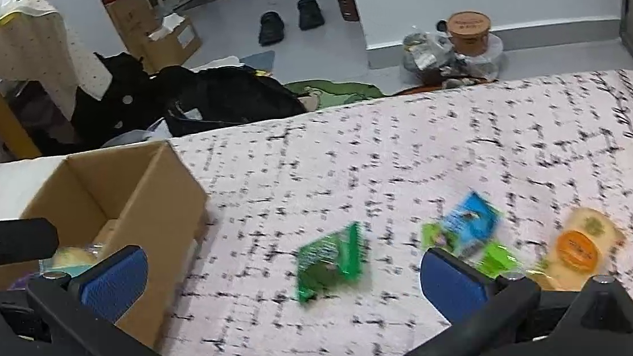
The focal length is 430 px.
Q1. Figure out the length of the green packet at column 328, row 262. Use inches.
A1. 2.2

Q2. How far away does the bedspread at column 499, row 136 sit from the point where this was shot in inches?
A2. 13.4

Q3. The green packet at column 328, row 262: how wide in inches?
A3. 1.5

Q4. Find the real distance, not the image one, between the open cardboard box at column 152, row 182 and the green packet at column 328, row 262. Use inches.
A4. 6.3

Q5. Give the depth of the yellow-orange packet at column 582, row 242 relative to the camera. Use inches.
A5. 8.2

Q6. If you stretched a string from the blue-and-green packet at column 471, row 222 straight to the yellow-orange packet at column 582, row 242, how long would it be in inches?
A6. 3.3

